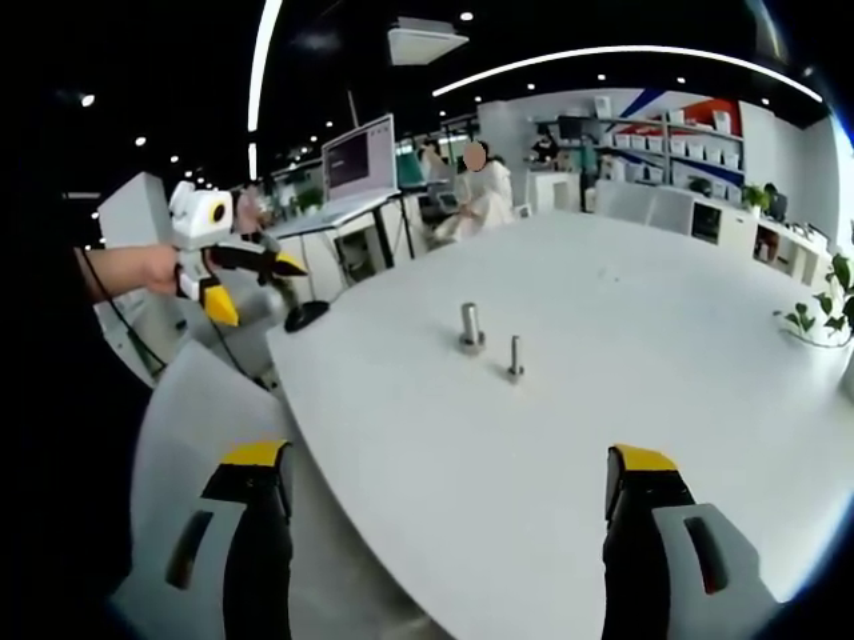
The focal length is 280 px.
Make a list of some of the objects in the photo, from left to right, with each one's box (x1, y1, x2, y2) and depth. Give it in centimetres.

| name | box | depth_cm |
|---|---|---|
| green potted plant | [296, 187, 323, 212] | 288.0 |
| metal bolt | [459, 303, 486, 355] | 36.5 |
| metal bolt | [508, 336, 524, 383] | 31.4 |
| white cabinet | [526, 171, 582, 212] | 306.9 |

